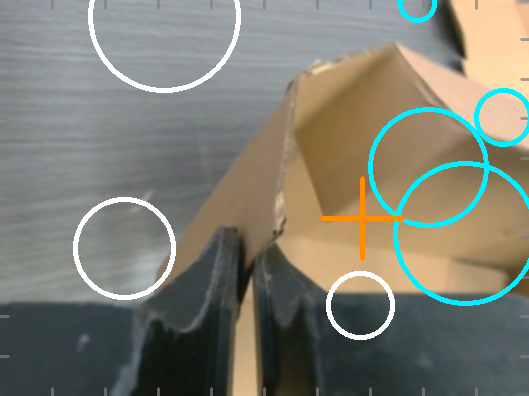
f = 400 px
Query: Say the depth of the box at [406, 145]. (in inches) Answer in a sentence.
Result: In camera coordinates, the box at [406, 145] has a depth of 6.5 inches.
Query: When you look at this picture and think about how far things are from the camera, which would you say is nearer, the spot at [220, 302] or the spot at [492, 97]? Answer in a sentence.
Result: Weighing the spot at [220, 302] against the spot at [492, 97] for camera distance, the nearer is the spot at [220, 302].
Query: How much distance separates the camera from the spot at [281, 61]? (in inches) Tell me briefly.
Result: The depth of the spot at [281, 61] is 15.3 inches.
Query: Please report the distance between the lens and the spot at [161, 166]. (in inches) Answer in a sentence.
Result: The distance from the camera to the spot at [161, 166] is 12.4 inches.
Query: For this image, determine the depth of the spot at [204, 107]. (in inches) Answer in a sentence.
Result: The distance between the lens and the spot at [204, 107] is 13.5 inches.
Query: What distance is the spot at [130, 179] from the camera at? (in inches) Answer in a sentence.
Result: The distance between the lens and the spot at [130, 179] is 11.9 inches.
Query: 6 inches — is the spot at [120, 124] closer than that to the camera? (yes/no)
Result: No
